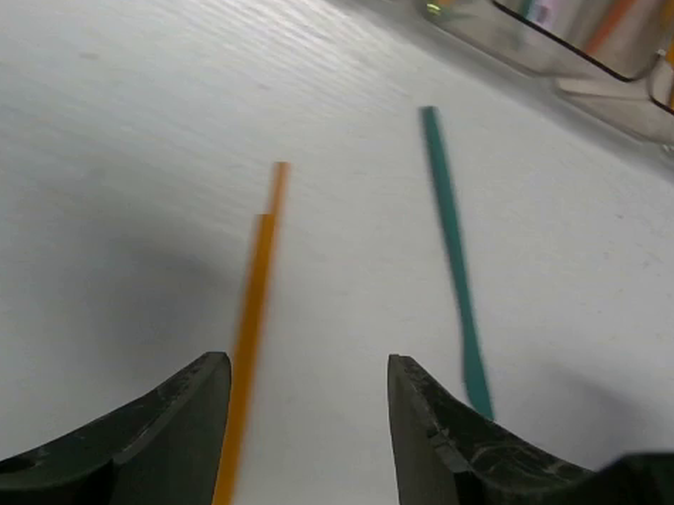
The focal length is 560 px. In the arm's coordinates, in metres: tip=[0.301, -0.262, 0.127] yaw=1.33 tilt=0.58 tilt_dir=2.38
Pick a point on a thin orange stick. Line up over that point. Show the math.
Thin orange stick: at (258, 274)
Where the gripper would land: (237, 250)
Offset right in the image: about 0.009 m
Offset up in the image: about -0.012 m
Image right, in the arm's axes = (cos(yaw), sin(yaw)) = (cos(1.33), sin(1.33)) = (0.238, 0.971)
Image up, in the arm's axes = (-sin(yaw), cos(yaw)) = (-0.971, 0.238)
Move = offset right * image right + offset up * image up = 0.009 * (0.238, 0.971) + (-0.012) * (-0.971, 0.238) = (0.014, 0.006) m
New position = tip + move = (0.301, -0.262) + (0.014, 0.006) = (0.315, -0.256) m
Length of the move = sqrt(0.014^2 + 0.006^2) = 0.015 m
Already lined up (within 0.02 m)? 0.015 < 0.02, so yes
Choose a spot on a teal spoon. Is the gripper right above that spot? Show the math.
Teal spoon: at (473, 369)
Where the gripper would land: (237, 250)
Offset right in the image: about 0.127 m
Offset up in the image: about -0.079 m
Image right, in the arm's axes = (cos(yaw), sin(yaw)) = (cos(1.33), sin(1.33)) = (0.238, 0.971)
Image up, in the arm's axes = (-sin(yaw), cos(yaw)) = (-0.971, 0.238)
Move = offset right * image right + offset up * image up = 0.127 * (0.238, 0.971) + (-0.079) * (-0.971, 0.238) = (0.107, 0.105) m
New position = tip + move = (0.301, -0.262) + (0.107, 0.105) = (0.408, -0.157) m
Length of the move = sqrt(0.107^2 + 0.105^2) = 0.150 m
Lined up (within 0.02 m)? 0.150 >= 0.02, so no
